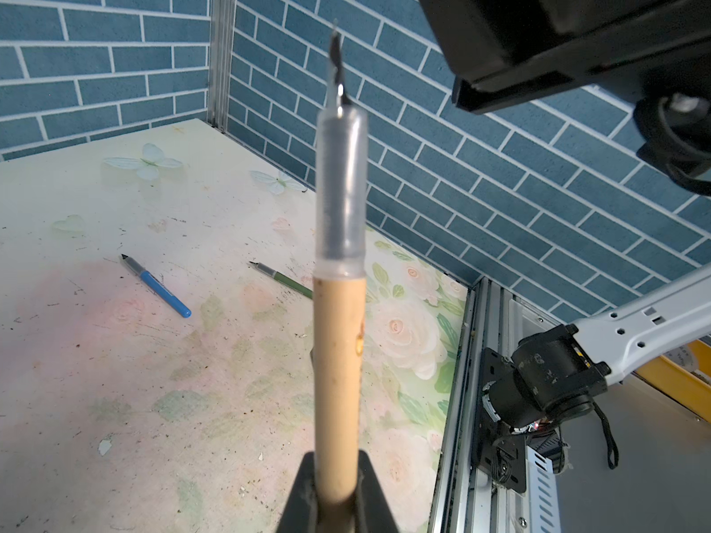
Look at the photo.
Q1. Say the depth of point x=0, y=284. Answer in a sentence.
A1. Its depth is about 0.292 m.

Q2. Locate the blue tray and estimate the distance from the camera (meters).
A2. I can't find the blue tray in this picture.

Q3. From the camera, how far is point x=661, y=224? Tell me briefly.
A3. Maybe 0.545 m.

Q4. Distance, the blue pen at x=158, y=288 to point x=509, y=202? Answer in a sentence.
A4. They're about 0.613 m apart.

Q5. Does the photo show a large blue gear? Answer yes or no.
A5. no

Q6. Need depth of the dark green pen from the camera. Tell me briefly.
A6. Close to 0.449 m.

